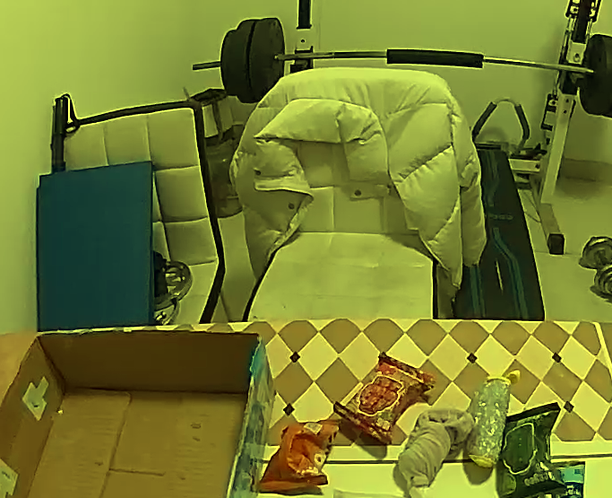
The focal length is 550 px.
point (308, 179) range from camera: 136cm
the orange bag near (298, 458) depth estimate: 57cm
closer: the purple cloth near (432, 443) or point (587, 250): the purple cloth near (432, 443)
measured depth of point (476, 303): 161cm
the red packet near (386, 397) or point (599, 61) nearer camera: the red packet near (386, 397)
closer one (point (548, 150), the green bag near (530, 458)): the green bag near (530, 458)
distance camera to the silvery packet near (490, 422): 56cm
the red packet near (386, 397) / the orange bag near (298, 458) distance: 13cm
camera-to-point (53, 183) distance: 123cm
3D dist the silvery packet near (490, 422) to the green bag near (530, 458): 6cm
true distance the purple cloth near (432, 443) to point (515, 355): 21cm
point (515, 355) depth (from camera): 68cm
